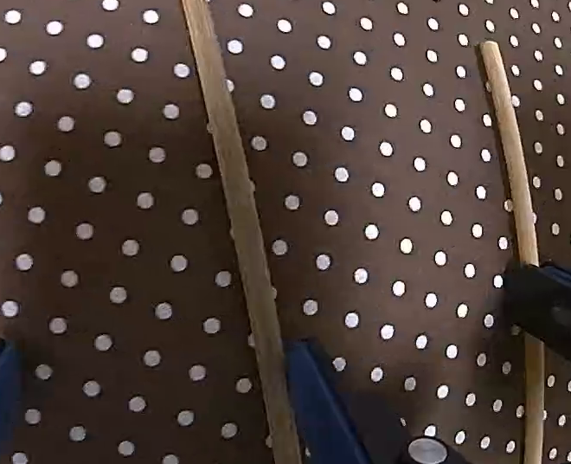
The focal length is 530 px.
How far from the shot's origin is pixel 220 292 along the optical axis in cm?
12.4

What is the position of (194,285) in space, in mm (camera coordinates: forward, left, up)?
(122, 21, -12)

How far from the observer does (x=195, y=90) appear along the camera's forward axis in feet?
0.417

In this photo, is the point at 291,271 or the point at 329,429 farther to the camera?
the point at 291,271

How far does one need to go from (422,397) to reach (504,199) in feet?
0.208

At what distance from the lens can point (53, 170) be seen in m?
0.114

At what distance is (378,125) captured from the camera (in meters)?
0.142

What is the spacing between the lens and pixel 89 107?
118mm

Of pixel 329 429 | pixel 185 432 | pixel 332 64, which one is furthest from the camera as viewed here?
pixel 332 64

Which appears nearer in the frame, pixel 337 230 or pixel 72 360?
pixel 72 360

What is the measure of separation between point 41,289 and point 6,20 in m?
0.070

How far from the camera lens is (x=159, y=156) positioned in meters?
0.123

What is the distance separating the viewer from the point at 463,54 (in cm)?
15.6

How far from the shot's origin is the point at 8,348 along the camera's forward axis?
0.099 m

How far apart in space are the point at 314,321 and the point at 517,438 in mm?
85

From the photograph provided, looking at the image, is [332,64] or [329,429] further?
[332,64]

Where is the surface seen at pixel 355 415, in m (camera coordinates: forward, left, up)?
(0.092, -0.014, -0.032)

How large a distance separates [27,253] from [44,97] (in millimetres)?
38

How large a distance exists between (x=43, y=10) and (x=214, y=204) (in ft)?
0.218

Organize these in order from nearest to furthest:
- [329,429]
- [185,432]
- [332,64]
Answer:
[329,429], [185,432], [332,64]

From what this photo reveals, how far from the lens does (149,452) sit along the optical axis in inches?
4.54

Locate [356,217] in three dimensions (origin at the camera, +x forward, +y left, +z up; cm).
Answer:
(13.7, -1.8, 0.4)

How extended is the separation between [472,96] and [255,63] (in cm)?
7.0
